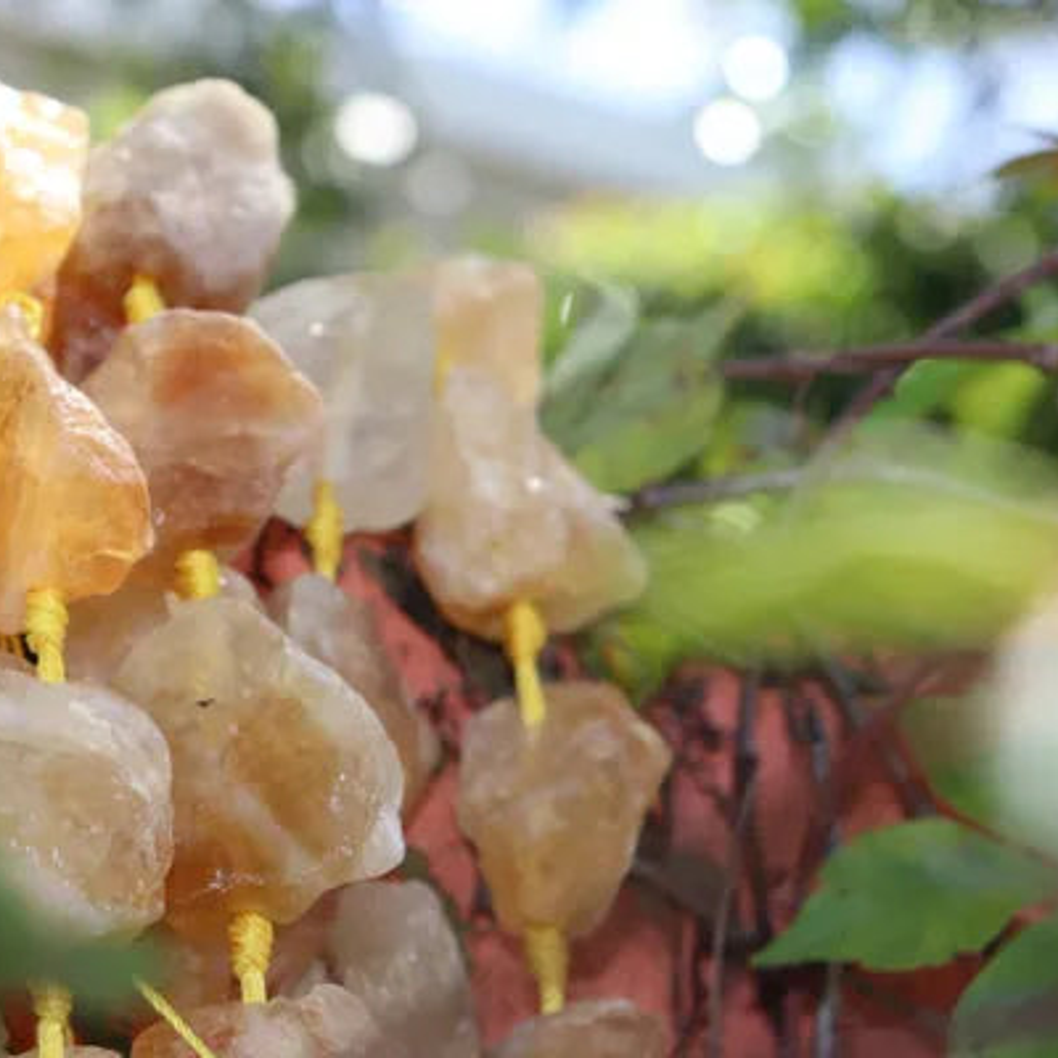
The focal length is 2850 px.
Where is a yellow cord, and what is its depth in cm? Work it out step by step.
Location: (527, 659)
Edge pixels: (522, 601), (532, 726)
Size in pixels = √((532 − 522)² + (726 − 601)²) = 125 px
Real size ≈ 1.4 cm
Distance = focal length × real size ÷ size in pixels = 2850 × 1.4 ÷ 125 = 31.9 cm
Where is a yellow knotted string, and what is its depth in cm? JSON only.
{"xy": [252, 953], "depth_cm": 26.2}
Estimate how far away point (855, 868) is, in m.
0.286
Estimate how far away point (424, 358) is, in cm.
32.0
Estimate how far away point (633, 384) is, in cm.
35.9
